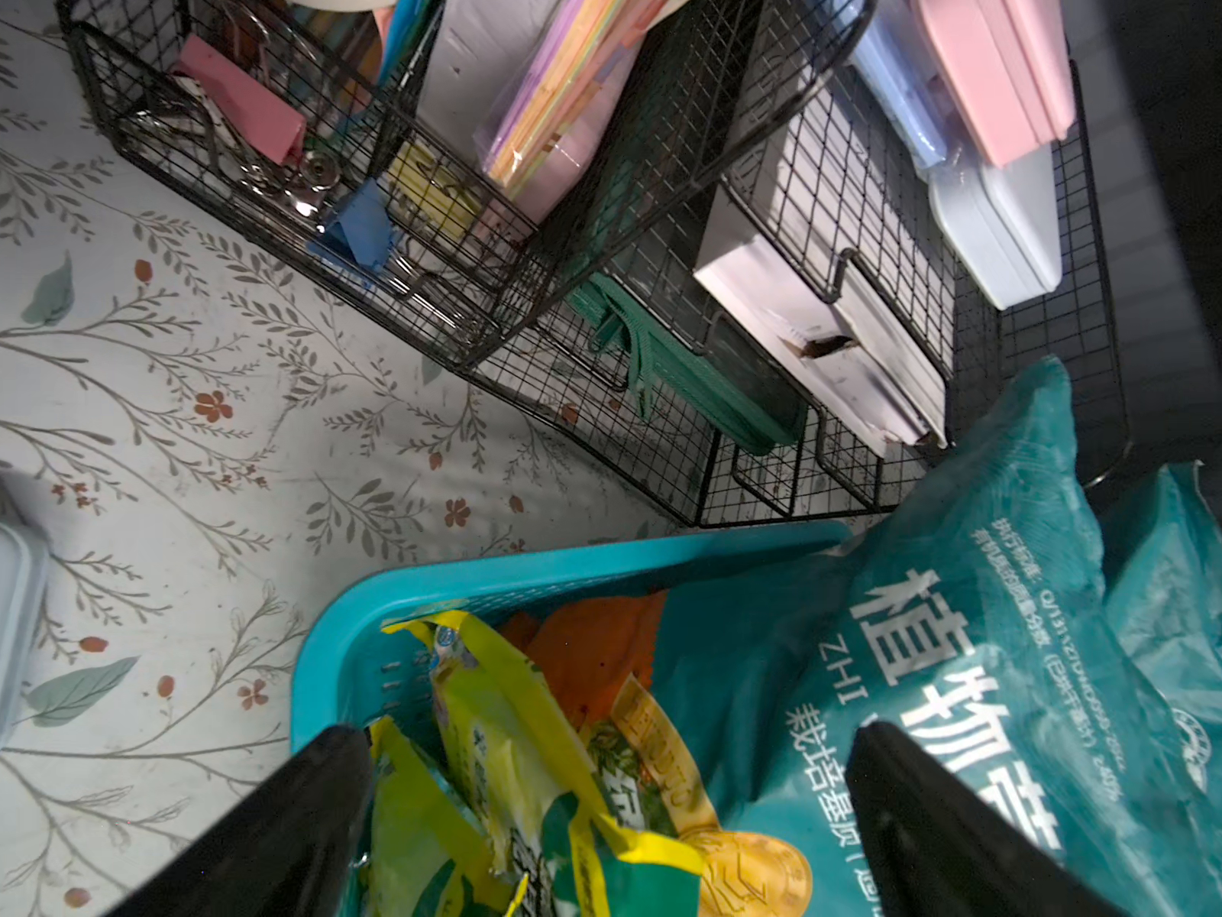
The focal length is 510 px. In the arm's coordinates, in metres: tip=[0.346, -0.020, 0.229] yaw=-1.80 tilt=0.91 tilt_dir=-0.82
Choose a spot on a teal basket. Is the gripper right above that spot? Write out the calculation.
Teal basket: at (585, 555)
Spot straight below the gripper: (358, 651)
Offset right in the picture: about 0.069 m
Offset up in the picture: about 0.042 m
Picture right, in the arm's axes = (cos(yaw), sin(yaw)) = (cos(-1.80), sin(-1.80)) = (-0.227, -0.974)
Picture up, in the arm's axes = (-sin(yaw), cos(yaw)) = (0.974, -0.227)
Move = offset right * picture right + offset up * picture up = 0.069 * (-0.227, -0.974) + 0.042 * (0.974, -0.227) = (0.025, -0.077) m
New position = tip + move = (0.346, -0.020) + (0.025, -0.077) = (0.371, -0.097) m
Distance to move = sqrt(0.025^2 + (-0.077)^2) = 0.081 m
Lined up (within 0.02 m)? 0.081 >= 0.02, so no
